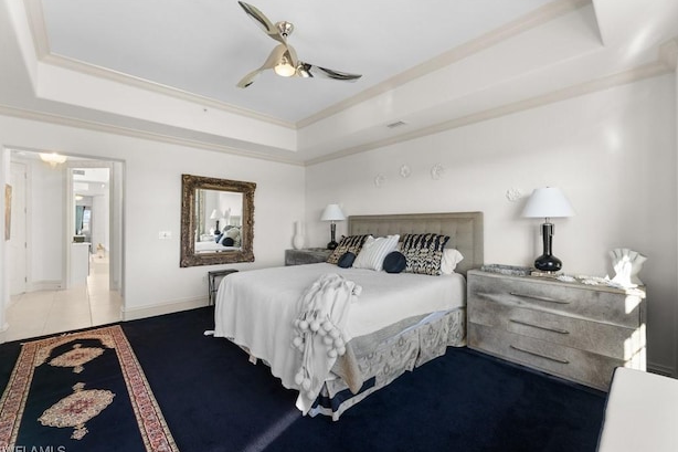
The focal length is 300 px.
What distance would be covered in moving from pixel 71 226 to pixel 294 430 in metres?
6.57

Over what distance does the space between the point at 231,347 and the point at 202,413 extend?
1.06m

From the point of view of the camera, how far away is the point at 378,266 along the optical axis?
346 centimetres

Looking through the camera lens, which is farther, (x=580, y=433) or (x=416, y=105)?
(x=416, y=105)

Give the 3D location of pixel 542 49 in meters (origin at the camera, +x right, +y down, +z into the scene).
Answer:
(1.61, -1.39, 2.35)

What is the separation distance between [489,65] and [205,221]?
412 cm

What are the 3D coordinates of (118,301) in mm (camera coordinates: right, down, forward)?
(-3564, 1219, 4885)

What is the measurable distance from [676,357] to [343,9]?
3.66 meters

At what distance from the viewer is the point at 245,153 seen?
4.91 m

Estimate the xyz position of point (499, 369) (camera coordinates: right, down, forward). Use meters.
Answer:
(1.38, 1.23, 2.52)

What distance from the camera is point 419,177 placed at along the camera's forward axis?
400cm

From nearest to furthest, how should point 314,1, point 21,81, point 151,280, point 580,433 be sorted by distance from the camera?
1. point 580,433
2. point 314,1
3. point 21,81
4. point 151,280

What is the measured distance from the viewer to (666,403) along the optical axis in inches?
34.0

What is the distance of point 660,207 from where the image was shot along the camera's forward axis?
2.33 metres

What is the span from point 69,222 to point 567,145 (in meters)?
7.97

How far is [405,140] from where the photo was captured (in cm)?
415

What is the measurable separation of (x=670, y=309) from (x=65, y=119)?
611 centimetres

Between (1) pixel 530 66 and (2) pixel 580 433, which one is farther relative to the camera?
(1) pixel 530 66

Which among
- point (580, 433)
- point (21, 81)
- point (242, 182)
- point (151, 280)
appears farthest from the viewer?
point (242, 182)

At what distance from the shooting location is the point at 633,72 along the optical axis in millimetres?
2418

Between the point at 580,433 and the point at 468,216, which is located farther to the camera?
the point at 468,216

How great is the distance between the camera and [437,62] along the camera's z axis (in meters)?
2.91

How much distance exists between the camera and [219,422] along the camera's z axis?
189 cm
